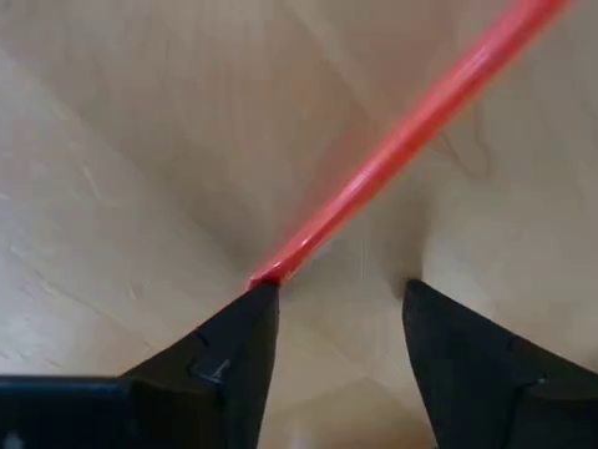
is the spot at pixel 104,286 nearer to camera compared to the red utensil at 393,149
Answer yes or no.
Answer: No
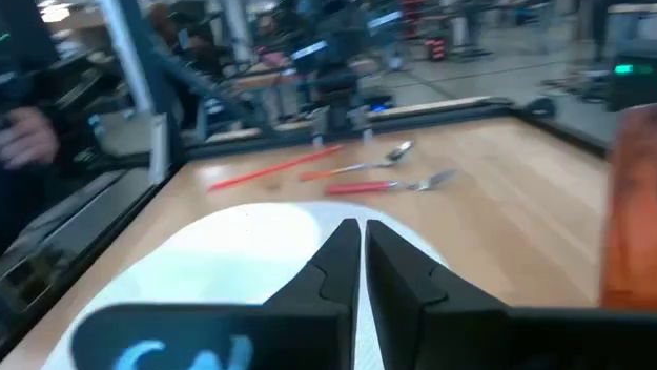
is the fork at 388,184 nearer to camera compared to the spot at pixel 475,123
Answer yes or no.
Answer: Yes
